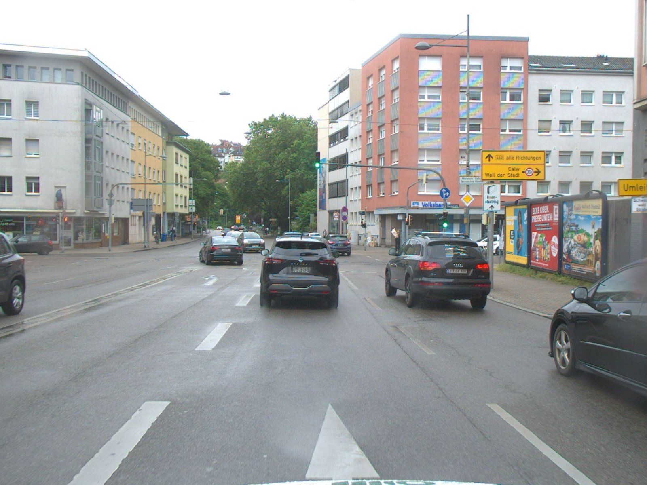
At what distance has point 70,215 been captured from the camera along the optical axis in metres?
55.3

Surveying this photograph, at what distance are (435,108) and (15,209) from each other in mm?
37221

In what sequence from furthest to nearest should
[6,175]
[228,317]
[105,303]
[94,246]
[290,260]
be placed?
[94,246], [6,175], [105,303], [290,260], [228,317]

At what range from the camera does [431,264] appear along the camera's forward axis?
49.6 feet

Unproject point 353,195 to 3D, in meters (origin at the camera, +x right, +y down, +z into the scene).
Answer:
(3.61, -5.43, 77.90)

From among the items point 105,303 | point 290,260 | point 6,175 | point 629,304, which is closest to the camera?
point 629,304

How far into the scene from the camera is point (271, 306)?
47.8 ft

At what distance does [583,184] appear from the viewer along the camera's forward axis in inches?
2397

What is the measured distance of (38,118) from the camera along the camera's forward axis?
54.9 metres

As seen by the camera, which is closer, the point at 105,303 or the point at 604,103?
the point at 105,303

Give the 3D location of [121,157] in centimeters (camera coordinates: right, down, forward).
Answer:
(-2058, -828, 6731)

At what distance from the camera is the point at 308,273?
1414 cm

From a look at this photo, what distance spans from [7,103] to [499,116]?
42.7 meters

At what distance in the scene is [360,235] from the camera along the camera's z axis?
7398 cm

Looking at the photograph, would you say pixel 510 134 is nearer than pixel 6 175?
No

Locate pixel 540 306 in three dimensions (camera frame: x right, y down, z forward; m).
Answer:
(5.58, 1.58, 16.57)

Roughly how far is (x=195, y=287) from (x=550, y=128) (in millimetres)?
50054

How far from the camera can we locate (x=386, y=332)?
11.4m

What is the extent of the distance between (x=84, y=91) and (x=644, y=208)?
1932 inches

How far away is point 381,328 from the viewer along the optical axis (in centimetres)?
1172

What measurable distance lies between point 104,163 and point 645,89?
50.5 meters

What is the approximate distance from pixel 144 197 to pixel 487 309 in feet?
222
